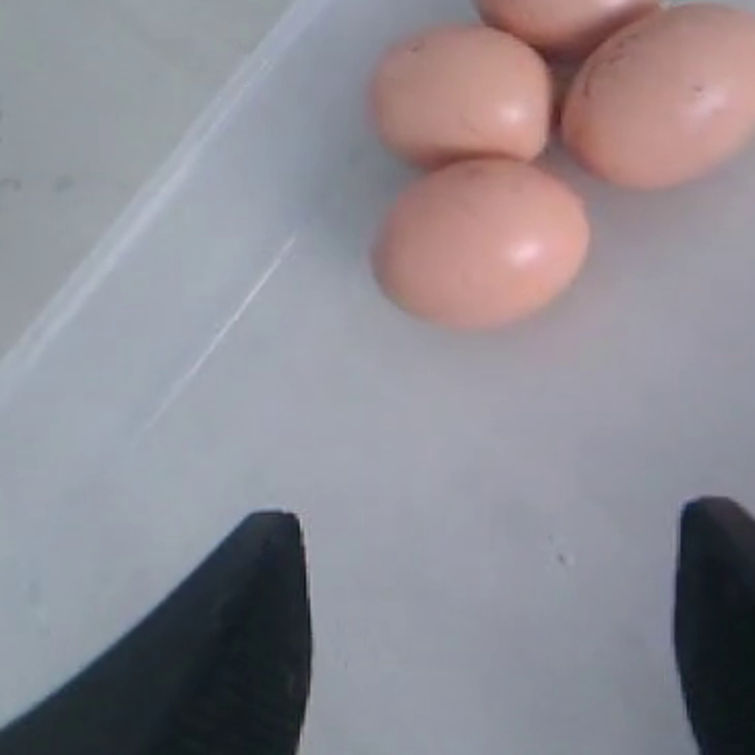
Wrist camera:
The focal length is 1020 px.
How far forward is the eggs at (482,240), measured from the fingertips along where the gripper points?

About 139 mm.

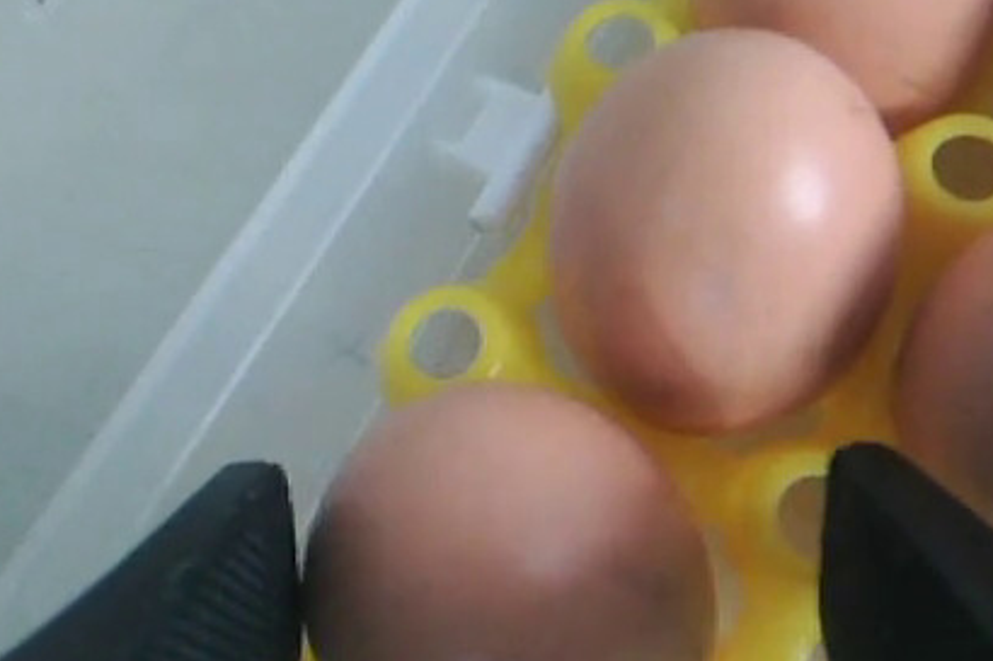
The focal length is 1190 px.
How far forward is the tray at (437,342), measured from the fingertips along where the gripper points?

About 41 mm.

